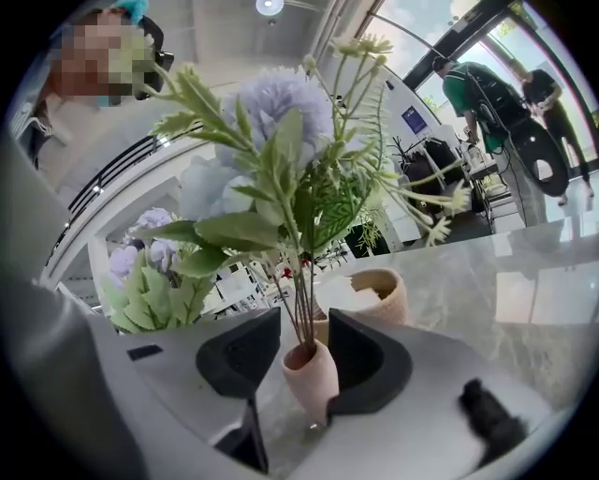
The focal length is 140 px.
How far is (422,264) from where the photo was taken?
0.34 metres

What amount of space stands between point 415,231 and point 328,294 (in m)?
3.09

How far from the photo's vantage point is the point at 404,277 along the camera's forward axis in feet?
1.15

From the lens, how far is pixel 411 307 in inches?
9.29

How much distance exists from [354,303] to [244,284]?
1691mm

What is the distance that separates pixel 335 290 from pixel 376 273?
0.09m

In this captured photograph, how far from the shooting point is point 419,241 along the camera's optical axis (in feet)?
7.49

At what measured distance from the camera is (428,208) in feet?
5.72

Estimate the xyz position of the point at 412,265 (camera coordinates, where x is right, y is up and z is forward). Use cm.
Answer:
(35.0, -8.0, 37.3)

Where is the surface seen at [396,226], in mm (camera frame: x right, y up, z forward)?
(2131, 309, 2800)

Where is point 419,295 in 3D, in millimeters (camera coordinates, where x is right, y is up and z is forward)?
(265, -124, 248)

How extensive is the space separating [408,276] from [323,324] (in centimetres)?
30.5

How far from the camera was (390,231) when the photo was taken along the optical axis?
3.02 metres

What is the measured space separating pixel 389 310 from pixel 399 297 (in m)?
0.03

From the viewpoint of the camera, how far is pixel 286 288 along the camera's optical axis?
2.50 meters

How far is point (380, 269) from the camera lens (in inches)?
10.49

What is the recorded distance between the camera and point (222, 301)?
5.306 ft
